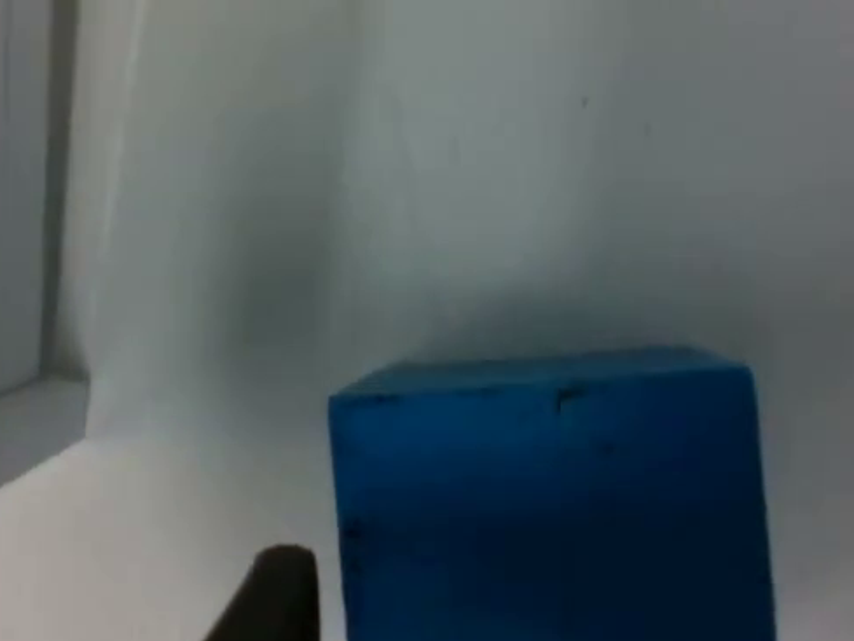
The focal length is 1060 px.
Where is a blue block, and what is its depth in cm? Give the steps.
Pixel: (549, 533)
Opposite edges: (341, 561), (766, 532)
Size in the image = √((766 - 341)² + (561 - 532)²) = 426 px
True size ≈ 5.0 cm
Distance = focal length × true size / size in the image = 1060 × 5.0 / 426 = 12.4 cm
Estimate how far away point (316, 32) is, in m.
0.181
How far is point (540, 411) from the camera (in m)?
0.128
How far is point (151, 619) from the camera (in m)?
0.183
